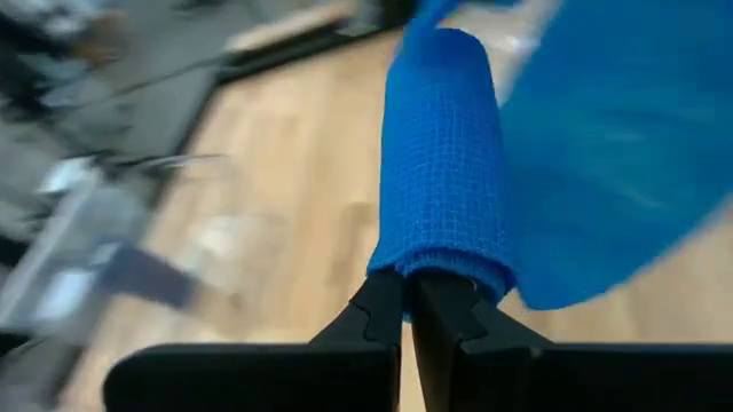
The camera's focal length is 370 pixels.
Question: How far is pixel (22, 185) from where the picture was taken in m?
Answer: 2.643 m

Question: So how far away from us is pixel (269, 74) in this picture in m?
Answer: 0.685 m

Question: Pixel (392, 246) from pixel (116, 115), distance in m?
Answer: 3.926 m

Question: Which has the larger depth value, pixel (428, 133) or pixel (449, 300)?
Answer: pixel (428, 133)

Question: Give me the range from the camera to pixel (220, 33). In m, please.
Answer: 3.318 m

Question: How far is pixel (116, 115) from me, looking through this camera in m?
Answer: 3.220 m

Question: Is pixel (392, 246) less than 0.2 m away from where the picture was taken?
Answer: yes

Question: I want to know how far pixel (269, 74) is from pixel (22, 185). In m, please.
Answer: 3.033 m

